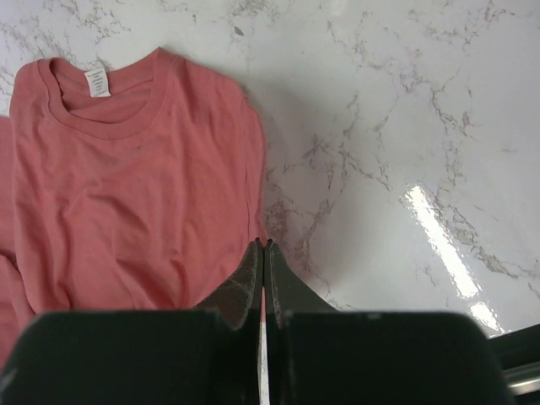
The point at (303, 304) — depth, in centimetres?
roughly 8.0 cm
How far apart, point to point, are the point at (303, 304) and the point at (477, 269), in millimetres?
roughly 256 mm
